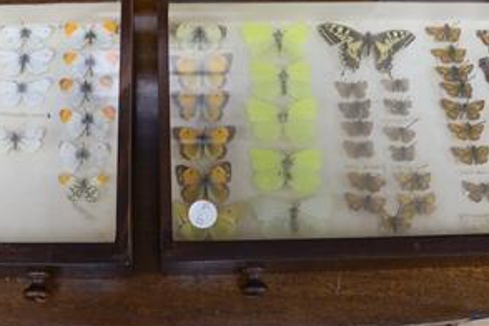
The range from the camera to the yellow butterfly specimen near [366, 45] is 80.1 cm.
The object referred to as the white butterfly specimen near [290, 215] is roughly 6.1 cm long.
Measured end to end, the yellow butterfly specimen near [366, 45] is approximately 7.4 cm.
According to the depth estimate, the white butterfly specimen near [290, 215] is 73.1 cm from the camera.
